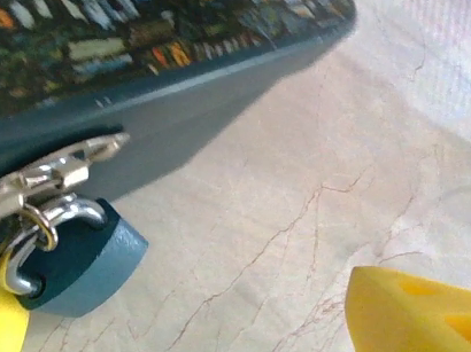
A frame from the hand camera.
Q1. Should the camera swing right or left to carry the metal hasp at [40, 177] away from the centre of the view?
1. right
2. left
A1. 1.

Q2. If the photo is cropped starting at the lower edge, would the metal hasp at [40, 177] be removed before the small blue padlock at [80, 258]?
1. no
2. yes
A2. 1.

